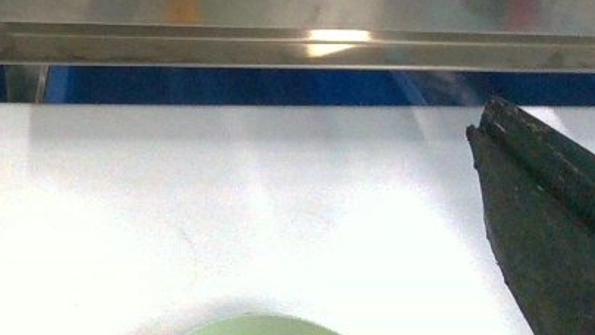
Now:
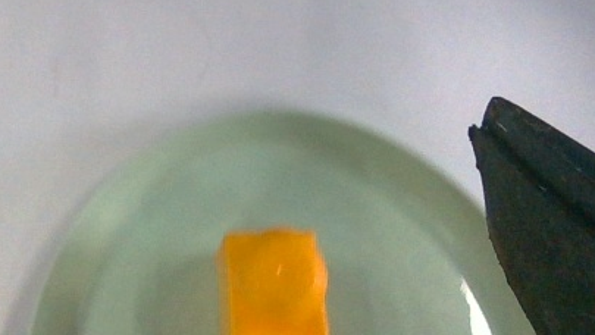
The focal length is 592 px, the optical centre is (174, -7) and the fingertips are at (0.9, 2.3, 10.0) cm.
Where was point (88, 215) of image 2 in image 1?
out of view
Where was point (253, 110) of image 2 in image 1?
[239, 317]
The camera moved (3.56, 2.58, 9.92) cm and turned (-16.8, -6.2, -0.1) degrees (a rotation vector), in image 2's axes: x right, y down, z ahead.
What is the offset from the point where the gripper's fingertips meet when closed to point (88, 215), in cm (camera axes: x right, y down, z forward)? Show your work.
Match in image 1: out of view, so can't triangulate
Estimated depth ≈ 22.6 cm
Right of the camera = (x - centre x) · depth / focal length = (88 - 174) · 22.6 / 592 = -3.3 cm
Down from the camera = (y - centre y) · depth / focal length = (215 - (-7)) · 22.6 / 592 = 8.5 cm
From the fingertips = (right, down, depth) - fingertips = (-3.3, 8.5, 22.6) - (0.9, 2.3, 10.0) = (-4.2, 6.2, 12.6) cm
Would closing now pinch that exact spot? no
